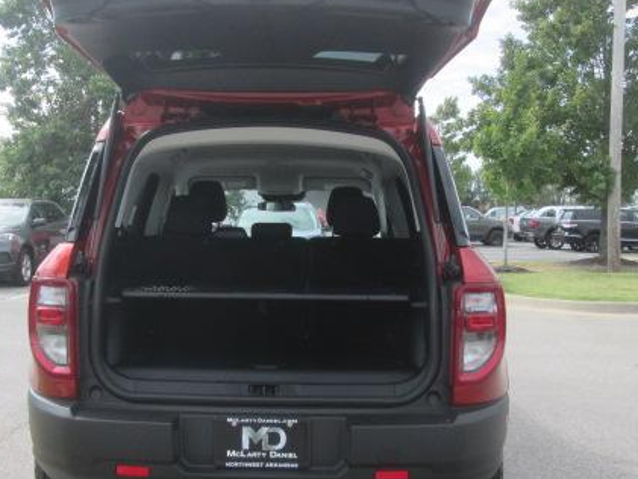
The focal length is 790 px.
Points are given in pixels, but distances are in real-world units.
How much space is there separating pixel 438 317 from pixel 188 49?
61.9 inches

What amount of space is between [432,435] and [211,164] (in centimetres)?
285

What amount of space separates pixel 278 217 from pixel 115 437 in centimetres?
342

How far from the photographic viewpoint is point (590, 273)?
57.4ft

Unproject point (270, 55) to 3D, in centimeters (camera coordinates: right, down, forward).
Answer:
(-22, -81, 354)

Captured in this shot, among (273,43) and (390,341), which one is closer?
(273,43)

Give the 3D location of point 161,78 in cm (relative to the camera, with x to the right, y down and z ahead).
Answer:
(-72, -73, 362)

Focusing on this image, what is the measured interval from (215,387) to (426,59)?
168 centimetres

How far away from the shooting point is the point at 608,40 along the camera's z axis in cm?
2002

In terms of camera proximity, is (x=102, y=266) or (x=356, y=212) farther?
(x=356, y=212)

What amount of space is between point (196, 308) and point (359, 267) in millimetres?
941

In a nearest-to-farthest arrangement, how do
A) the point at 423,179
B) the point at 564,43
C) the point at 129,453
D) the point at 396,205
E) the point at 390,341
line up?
1. the point at 129,453
2. the point at 423,179
3. the point at 390,341
4. the point at 396,205
5. the point at 564,43

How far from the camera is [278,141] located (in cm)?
375

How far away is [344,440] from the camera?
295cm

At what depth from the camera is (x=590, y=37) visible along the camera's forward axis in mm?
19429

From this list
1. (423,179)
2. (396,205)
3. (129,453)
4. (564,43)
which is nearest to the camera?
(129,453)

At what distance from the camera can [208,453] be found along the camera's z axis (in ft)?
9.61

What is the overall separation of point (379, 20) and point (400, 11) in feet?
0.51

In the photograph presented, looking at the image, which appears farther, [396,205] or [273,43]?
[396,205]

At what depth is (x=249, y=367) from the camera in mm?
3361

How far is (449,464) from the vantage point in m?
2.97

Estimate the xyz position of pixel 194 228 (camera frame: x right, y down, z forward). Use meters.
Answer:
(-0.71, -0.06, 4.51)

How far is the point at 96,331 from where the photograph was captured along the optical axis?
3.09 metres
